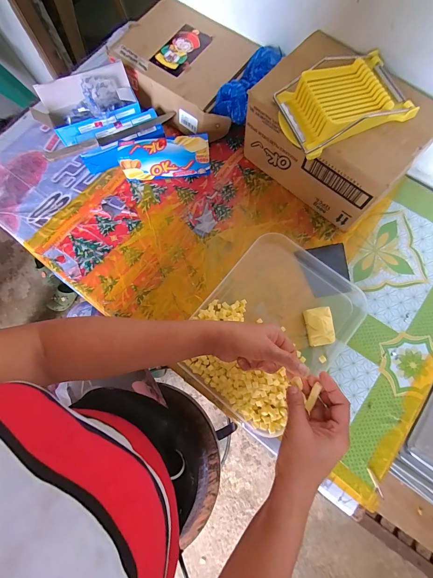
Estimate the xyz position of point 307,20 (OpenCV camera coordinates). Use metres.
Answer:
(0.167, -0.493, 0.500)

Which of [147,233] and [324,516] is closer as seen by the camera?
[147,233]

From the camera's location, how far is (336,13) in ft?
1.482

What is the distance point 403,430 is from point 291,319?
0.250m

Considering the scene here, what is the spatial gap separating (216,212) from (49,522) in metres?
0.508

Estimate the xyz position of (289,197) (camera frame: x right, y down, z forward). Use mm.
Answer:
(153, -192, 570)

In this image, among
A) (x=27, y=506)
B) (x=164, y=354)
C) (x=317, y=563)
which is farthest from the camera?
(x=317, y=563)

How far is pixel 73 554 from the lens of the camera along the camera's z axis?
0.174 meters

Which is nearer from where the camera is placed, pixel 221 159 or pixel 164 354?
pixel 164 354

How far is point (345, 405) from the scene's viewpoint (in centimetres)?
32.4

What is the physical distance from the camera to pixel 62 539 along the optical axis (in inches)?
7.00

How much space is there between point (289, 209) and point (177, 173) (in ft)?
0.800

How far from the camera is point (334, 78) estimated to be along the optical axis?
0.426m

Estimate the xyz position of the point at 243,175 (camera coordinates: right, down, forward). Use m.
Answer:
(0.059, -0.243, 0.585)

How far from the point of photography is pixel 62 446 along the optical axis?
236 millimetres

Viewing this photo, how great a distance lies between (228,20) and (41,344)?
28.97 inches

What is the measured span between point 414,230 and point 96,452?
0.645 meters

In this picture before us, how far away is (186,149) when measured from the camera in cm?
52.0

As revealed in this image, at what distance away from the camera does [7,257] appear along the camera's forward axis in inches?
53.19

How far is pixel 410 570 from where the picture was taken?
100.4 cm

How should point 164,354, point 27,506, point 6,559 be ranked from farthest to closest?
point 164,354, point 27,506, point 6,559

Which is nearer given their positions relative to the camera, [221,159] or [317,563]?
[221,159]

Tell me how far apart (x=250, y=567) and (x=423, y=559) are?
692 mm
